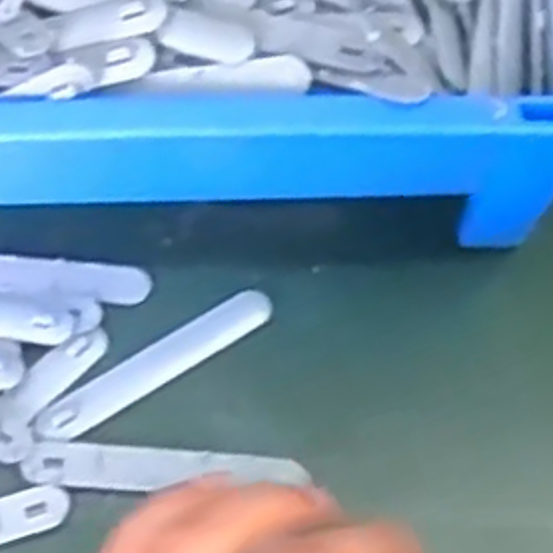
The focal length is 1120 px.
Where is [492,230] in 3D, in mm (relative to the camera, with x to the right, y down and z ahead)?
(78, -17, 419)

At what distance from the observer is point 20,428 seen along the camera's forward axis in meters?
0.374

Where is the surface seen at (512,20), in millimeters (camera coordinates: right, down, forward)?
(79, -87, 389)

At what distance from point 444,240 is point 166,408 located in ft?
0.412

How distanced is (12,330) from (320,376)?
0.112 meters

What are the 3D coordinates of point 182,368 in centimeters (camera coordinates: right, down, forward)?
(-3.4, 3.3, 39.8)

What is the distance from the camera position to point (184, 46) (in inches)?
14.04

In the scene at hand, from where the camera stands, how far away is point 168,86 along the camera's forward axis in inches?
13.93

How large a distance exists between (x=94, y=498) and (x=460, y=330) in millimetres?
149

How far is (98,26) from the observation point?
1.159 feet

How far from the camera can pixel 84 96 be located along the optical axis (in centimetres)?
34.9

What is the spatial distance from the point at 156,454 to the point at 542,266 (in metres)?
0.163

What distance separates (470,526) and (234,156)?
6.08 inches

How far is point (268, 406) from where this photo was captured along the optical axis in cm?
40.0

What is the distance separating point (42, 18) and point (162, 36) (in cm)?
3.9

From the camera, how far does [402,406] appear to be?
412mm

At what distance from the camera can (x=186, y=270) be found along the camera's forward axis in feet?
1.364

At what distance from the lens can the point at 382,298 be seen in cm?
42.4
